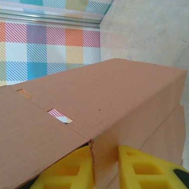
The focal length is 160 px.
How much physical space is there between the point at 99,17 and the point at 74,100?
2.409 ft

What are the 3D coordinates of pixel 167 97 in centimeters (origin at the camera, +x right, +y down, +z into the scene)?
(6.5, 0.2, 13.5)

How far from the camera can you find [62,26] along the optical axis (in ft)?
2.517

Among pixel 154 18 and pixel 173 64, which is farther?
pixel 154 18

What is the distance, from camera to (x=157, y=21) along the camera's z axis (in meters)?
0.314

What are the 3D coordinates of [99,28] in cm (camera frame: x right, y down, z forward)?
(2.6, -31.7, 74.7)

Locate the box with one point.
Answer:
[109,98]

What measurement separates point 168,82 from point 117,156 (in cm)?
8.2

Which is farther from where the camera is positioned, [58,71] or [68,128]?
[58,71]

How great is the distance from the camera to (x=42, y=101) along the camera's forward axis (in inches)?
4.26

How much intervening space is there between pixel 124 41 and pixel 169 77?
36.8 centimetres

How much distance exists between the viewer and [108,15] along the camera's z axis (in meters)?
0.618

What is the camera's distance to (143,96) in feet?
0.357

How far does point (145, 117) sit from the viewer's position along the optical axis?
109mm

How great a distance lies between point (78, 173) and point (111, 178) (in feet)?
0.125

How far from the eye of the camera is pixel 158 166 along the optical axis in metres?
0.065

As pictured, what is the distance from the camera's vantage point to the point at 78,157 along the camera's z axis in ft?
0.243
